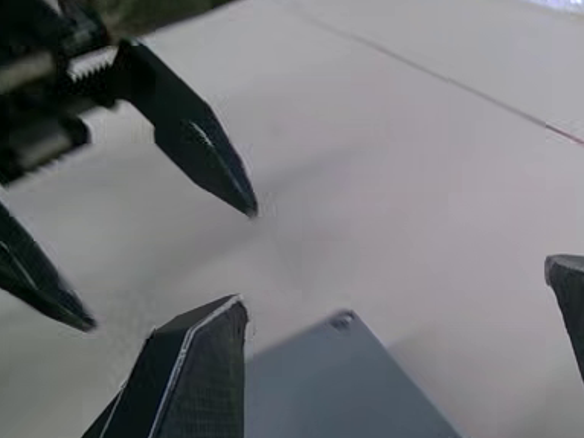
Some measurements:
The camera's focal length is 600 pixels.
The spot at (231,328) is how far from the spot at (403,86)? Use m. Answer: 0.358 m
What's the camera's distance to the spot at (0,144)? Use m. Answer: 0.199 m
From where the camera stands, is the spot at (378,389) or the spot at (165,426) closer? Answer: the spot at (165,426)
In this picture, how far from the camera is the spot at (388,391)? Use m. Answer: 0.162 m
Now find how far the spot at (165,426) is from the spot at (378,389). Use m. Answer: 0.107 m
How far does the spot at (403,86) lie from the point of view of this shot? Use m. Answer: 0.426 m
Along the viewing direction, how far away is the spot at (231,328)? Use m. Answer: 0.098 m
